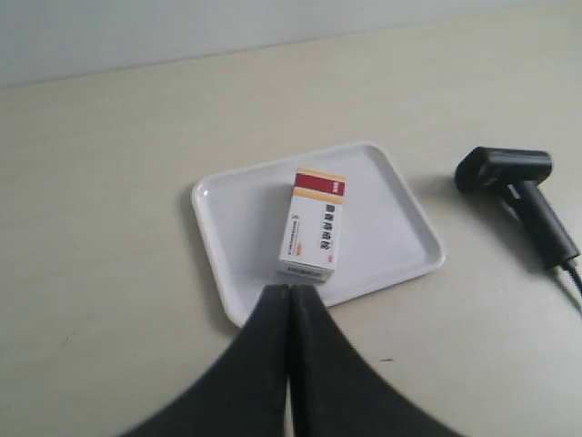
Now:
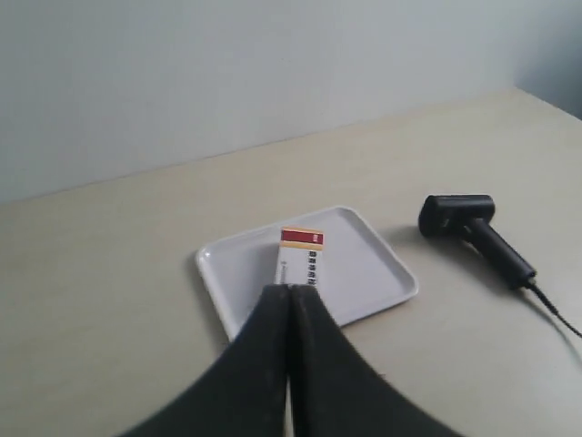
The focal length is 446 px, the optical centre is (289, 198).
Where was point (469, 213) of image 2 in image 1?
[521, 175]
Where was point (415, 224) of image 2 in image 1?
[451, 174]
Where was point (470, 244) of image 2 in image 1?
[511, 208]
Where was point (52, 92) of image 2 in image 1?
out of view
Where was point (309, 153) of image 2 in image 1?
[334, 63]
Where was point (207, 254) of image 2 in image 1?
[205, 192]
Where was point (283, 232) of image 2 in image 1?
[297, 176]
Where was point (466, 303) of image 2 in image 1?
[496, 281]
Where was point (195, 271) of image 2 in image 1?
[189, 212]
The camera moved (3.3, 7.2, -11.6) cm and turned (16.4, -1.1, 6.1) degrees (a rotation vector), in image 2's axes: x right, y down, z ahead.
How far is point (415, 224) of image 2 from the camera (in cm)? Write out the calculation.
Same point in image 1: (451, 174)
Lens distortion: small
With the camera's turn undone = (451, 174) rotated by (-16.4, 1.1, -6.1) degrees = (468, 285)
Disparity in y = 285 - 224 = 61 px
Pixels from centre = 285 - 198 = 87 px
Depth = (focal length × move down - pixels from centre × move ahead) / disparity = (446 × 7.2 - 87 × (-11.6)) / 61 = (3211.2 - (-1009.2)) / 61 = 4220.4 / 61 = 69.2 cm
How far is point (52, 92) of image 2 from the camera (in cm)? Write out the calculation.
Same point in image 1: out of view, so can't triangulate
Estimated depth ≈ 62.3 cm
